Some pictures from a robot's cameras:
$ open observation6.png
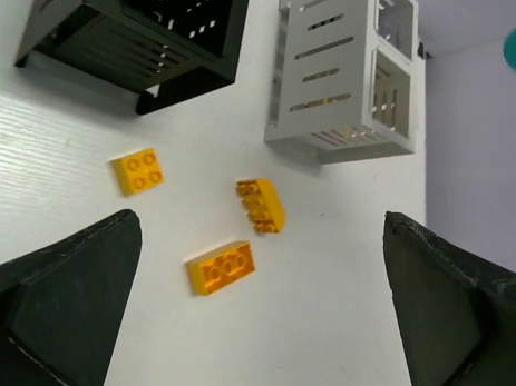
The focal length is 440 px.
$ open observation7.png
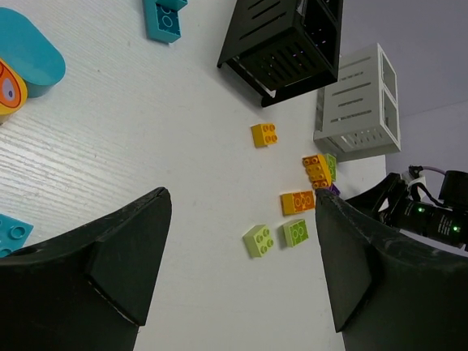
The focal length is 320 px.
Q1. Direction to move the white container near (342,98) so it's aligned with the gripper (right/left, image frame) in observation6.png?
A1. Left.

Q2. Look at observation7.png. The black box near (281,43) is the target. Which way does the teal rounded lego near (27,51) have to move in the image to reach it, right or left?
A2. Right.

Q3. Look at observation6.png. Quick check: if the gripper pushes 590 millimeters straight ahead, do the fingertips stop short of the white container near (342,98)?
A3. Nope.

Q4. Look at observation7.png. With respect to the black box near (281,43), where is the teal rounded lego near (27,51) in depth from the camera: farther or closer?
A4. Closer.

